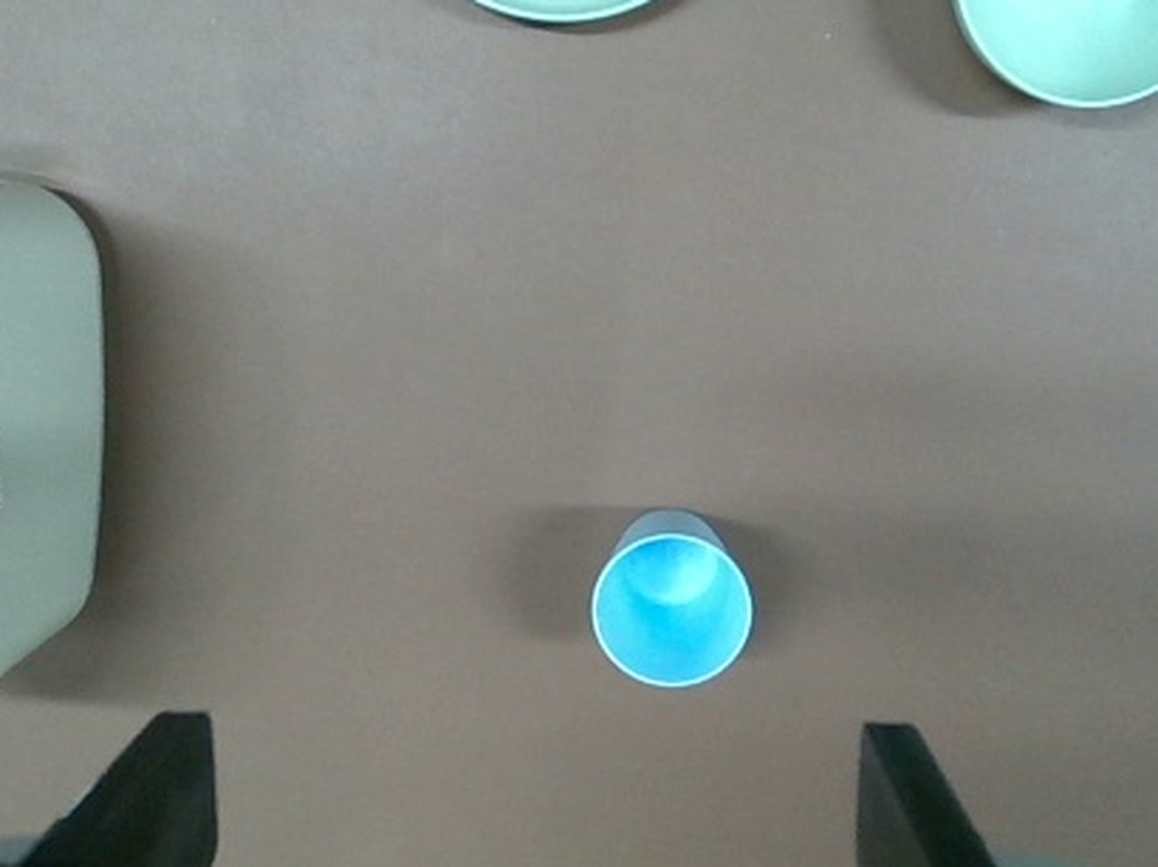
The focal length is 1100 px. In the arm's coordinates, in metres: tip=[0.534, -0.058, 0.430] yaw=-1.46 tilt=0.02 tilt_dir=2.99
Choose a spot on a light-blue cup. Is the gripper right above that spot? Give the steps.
Light-blue cup: pixel (670, 597)
Where the gripper would land: (593, 398)
Error right in the picture ≈ 0.040 m
Error up in the picture ≈ -0.108 m
Picture right, in the arm's axes = (cos(yaw), sin(yaw)) = (cos(-1.46), sin(-1.46)) = (0.111, -0.994)
Picture up, in the arm's axes = (-sin(yaw), cos(yaw)) = (0.994, 0.111)
Move = error right × picture right + error up × picture up = 0.040 × (0.111, -0.994) + (-0.108) × (0.994, 0.111) = (-0.103, -0.052) m
New position = tip + move = (0.534, -0.058) + (-0.103, -0.052) = (0.431, -0.110) m
Length of the move = √((-0.103)² + (-0.052)²) = 0.115 m
Lined up (within 0.02 m)? 0.115 ≥ 0.02, so no
